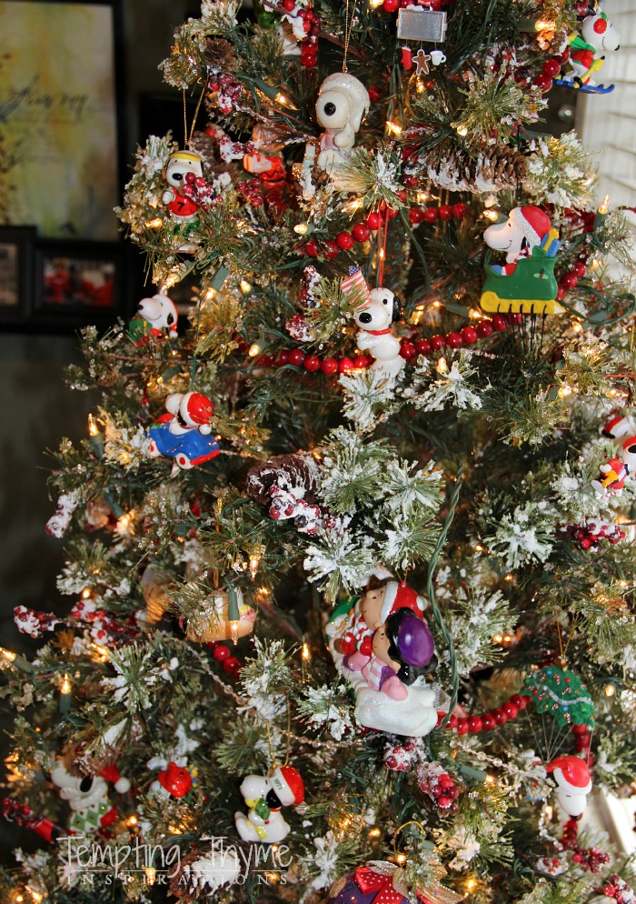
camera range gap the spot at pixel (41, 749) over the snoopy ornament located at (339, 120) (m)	0.155
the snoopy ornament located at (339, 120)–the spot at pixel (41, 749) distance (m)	0.560
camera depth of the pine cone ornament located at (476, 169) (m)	0.782
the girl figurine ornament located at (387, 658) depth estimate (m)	0.787
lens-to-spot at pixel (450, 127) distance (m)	0.785
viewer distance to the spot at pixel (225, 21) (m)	0.799
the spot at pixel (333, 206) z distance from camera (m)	0.809
